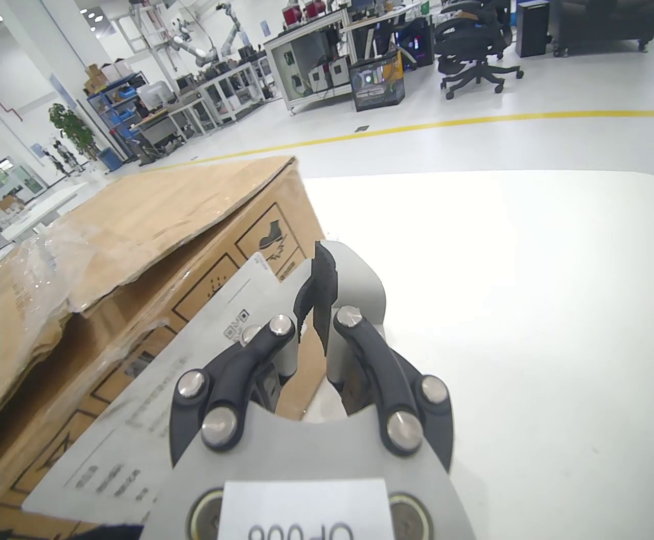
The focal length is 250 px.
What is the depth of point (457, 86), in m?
2.000
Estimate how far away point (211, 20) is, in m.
4.642
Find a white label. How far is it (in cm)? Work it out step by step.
Position in the image: (307, 510)
Opposite edges: (220, 509), (390, 509)
Span in pixels = 390 - 220 = 170 px
True span ≈ 3.5 cm
Depth = focal length * true span / span in pixels = 250 * 3.5 / 170 = 5.1 cm
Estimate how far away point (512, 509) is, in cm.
11.9
